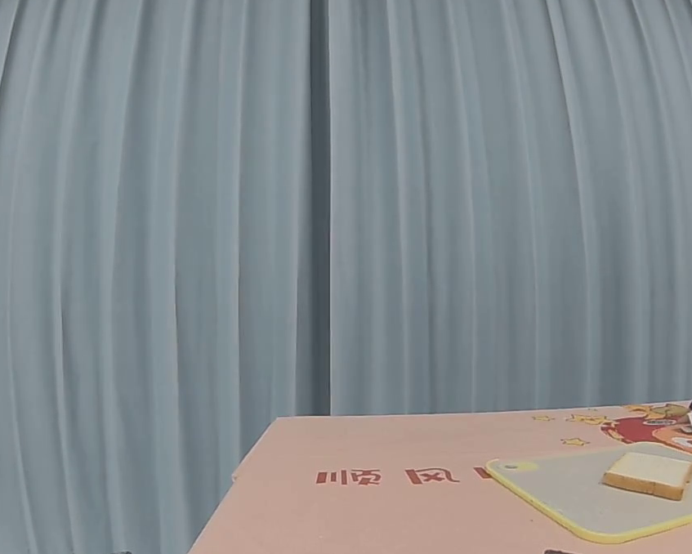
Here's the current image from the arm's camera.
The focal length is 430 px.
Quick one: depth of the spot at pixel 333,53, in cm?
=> about 131.4 cm
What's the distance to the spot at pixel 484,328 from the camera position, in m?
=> about 1.240 m
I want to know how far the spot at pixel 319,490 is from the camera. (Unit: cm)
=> about 36.1 cm
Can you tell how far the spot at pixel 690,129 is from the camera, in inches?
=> about 54.1 in
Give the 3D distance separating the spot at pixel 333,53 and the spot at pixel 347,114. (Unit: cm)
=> about 22.3 cm
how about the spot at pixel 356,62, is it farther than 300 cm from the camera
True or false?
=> false
